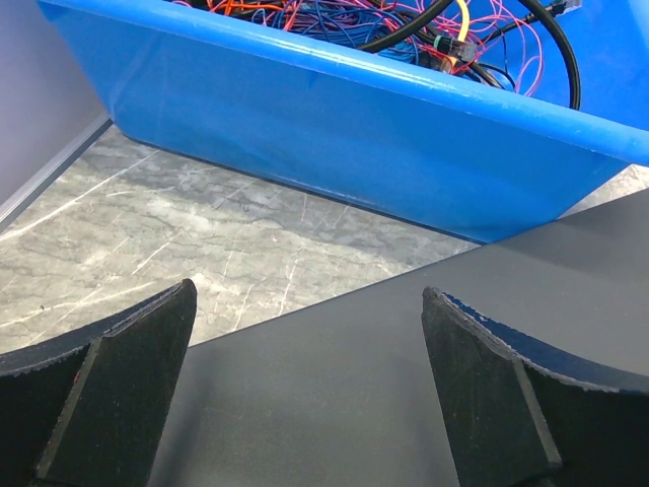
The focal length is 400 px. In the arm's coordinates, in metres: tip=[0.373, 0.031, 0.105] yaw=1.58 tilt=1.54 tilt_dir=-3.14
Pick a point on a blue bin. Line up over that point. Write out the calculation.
Blue bin: at (470, 159)
Going straight down, the gripper lands at: (297, 345)
Error right in the image: about 0.088 m
Error up in the image: about 0.097 m
Image right, in the arm's axes = (cos(yaw), sin(yaw)) = (cos(1.58), sin(1.58)) = (-0.009, 1.000)
Image up, in the arm's axes = (-sin(yaw), cos(yaw)) = (-1.000, -0.009)
Move = error right * image right + error up * image up = 0.088 * (-0.009, 1.000) + 0.097 * (-1.000, -0.009) = (-0.098, 0.087) m
New position = tip + move = (0.373, 0.031) + (-0.098, 0.087) = (0.275, 0.118) m
Length of the move = sqrt((-0.098)^2 + 0.087^2) = 0.131 m
Lined up already (within 0.02 m)? 0.131 >= 0.02, so no
